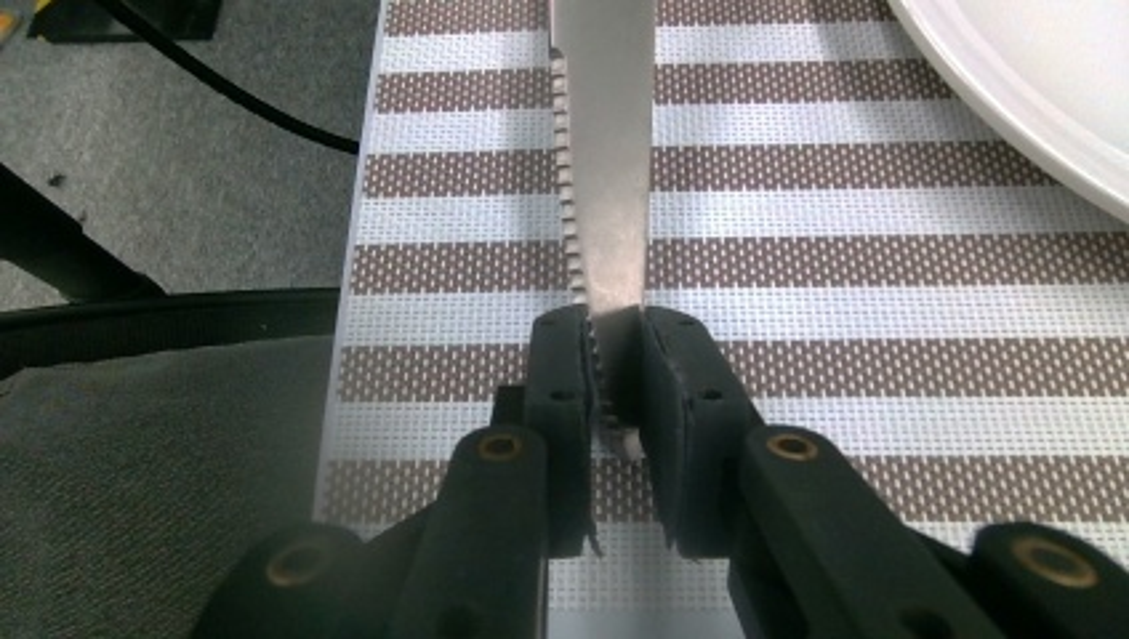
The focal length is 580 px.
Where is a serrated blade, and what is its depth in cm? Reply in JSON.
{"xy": [600, 38], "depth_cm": 9.2}
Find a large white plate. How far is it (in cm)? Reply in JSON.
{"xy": [1029, 57], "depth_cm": 12.5}
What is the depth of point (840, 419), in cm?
11.0
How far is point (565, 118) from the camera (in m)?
0.094
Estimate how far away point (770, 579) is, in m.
0.064
